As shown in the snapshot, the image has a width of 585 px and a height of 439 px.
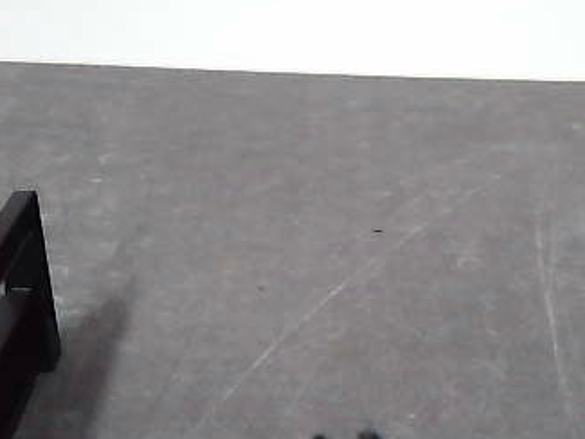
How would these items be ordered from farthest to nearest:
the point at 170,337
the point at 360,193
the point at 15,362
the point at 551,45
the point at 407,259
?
the point at 551,45 > the point at 360,193 > the point at 407,259 > the point at 170,337 > the point at 15,362

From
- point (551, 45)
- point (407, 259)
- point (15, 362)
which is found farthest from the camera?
point (551, 45)

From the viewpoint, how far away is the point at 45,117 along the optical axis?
603 millimetres

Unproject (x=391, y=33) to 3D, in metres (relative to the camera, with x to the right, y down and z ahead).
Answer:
(0.085, -0.160, 0.703)

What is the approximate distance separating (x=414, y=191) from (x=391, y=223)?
50 millimetres

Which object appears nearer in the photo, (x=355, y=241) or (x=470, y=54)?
(x=355, y=241)

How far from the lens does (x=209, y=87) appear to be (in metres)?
0.676

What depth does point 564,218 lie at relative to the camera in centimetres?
48.6

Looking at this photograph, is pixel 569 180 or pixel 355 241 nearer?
pixel 355 241

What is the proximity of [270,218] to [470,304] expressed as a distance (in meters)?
0.133

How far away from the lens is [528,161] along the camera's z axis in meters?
0.563

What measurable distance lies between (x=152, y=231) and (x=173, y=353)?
4.52 inches

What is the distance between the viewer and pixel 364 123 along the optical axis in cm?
61.7

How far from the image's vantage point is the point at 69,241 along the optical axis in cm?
44.3

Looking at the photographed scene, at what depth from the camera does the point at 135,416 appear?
321mm

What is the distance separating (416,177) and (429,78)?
0.706ft

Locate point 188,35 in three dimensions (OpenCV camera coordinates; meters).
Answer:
(-0.088, -0.155, 0.704)

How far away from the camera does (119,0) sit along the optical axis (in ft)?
2.272

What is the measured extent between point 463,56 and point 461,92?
0.127 ft

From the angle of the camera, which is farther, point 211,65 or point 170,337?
point 211,65

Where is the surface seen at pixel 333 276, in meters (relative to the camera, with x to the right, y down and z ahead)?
(0.021, 0.029, 0.418)

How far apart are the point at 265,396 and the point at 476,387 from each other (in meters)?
0.090

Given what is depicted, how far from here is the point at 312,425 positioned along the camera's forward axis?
1.043 ft
